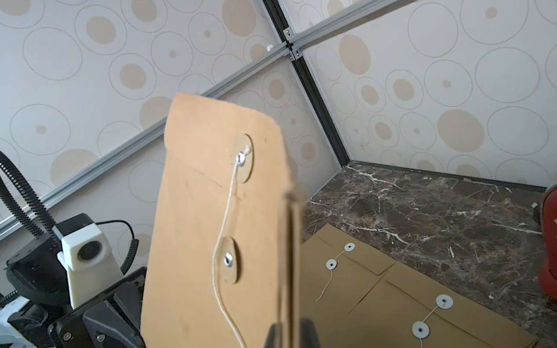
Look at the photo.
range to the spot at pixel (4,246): 67.3 centimeters.
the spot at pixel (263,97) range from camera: 92.2 centimeters.
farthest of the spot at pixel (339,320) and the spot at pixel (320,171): The spot at pixel (320,171).
